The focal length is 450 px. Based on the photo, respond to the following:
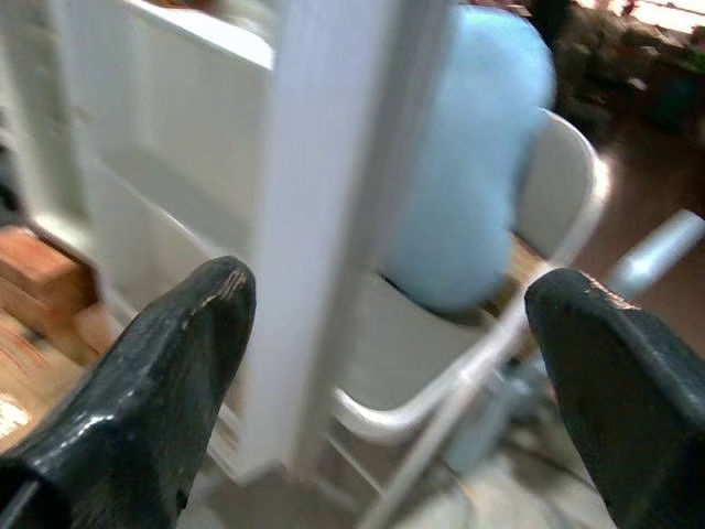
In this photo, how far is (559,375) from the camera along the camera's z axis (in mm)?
90

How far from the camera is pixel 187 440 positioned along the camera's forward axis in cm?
7.2

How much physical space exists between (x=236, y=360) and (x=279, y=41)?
0.794ft

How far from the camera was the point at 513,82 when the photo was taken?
0.61 m

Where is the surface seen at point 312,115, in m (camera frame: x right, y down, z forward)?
(-0.027, -0.096, 0.299)

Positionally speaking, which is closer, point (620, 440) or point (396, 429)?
point (620, 440)

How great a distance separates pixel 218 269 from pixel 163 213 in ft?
1.54

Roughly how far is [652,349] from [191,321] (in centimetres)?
7.1

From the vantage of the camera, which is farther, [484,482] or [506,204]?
[484,482]

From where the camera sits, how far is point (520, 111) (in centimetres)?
62.5

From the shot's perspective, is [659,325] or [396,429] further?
[396,429]

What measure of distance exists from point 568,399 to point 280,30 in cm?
26.6

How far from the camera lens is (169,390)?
0.06 m

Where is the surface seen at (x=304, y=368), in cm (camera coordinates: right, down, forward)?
(-4.6, 10.4, 42.1)

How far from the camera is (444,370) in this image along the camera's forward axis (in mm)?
664

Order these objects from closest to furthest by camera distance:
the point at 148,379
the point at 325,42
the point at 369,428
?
the point at 148,379, the point at 325,42, the point at 369,428

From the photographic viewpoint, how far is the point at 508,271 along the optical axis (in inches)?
28.70

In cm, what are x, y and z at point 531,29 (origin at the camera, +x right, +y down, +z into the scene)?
(25.0, -32.1, 61.8)

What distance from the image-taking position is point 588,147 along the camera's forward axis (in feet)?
2.10

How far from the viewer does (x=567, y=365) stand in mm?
86

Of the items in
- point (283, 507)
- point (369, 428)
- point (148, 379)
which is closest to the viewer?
point (148, 379)

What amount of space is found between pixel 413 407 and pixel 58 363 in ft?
2.33
